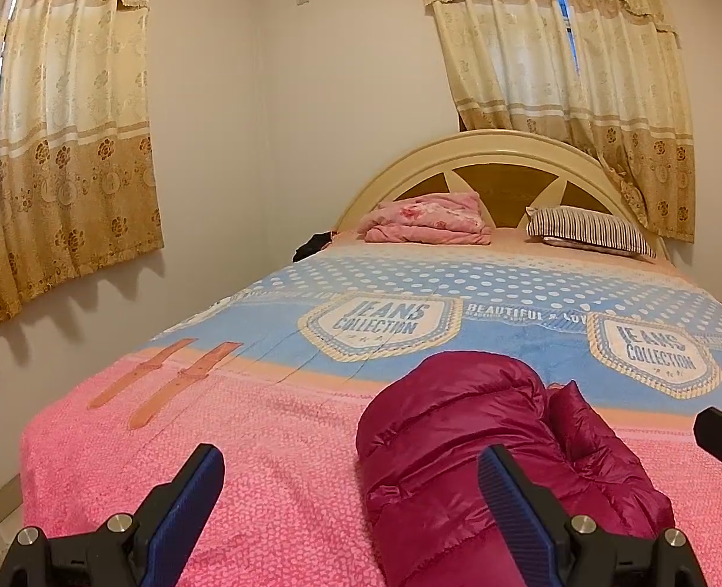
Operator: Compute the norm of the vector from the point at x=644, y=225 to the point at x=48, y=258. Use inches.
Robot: 103.3
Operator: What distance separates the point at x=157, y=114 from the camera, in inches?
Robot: 54.7
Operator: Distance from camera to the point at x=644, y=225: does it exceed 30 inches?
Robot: yes
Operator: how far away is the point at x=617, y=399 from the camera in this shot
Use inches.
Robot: 16.1
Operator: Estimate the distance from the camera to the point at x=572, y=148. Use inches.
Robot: 60.5
